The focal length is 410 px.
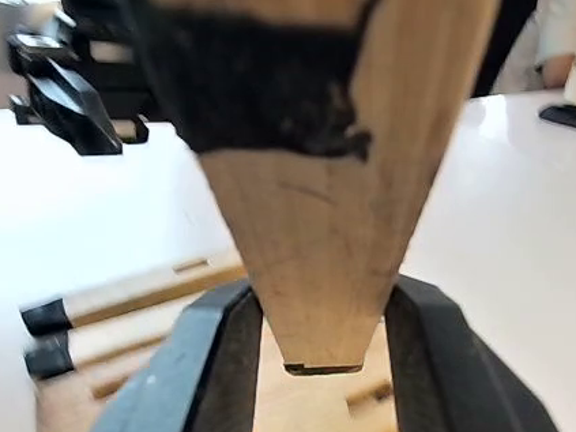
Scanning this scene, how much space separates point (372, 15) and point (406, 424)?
68 millimetres

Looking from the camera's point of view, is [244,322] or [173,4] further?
[244,322]

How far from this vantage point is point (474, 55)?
0.040 meters

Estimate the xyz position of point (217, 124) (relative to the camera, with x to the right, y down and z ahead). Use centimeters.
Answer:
(-0.7, -1.0, 4.7)

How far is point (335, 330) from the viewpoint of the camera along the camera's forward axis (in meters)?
0.093

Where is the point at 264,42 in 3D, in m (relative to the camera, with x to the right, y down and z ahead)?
(-0.002, -0.016, 0.040)

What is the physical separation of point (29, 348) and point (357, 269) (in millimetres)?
343

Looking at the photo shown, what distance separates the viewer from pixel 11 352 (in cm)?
32.7

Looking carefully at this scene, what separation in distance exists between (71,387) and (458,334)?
0.300 metres

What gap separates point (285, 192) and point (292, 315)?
4.0cm

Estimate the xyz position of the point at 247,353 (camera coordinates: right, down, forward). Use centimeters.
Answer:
(-0.8, 2.8, 8.2)

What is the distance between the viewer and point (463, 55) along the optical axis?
0.040 meters

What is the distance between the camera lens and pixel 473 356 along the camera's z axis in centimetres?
6.0

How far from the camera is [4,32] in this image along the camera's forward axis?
0.981 ft

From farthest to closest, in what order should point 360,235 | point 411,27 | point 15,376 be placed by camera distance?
1. point 15,376
2. point 360,235
3. point 411,27

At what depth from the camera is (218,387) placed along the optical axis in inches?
2.55

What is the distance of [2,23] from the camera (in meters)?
0.297

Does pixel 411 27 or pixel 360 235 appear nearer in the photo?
pixel 411 27

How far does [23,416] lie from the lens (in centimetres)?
28.1

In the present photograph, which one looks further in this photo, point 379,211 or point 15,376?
point 15,376

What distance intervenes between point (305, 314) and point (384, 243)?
0.031 m

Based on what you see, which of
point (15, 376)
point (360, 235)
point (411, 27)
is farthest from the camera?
point (15, 376)
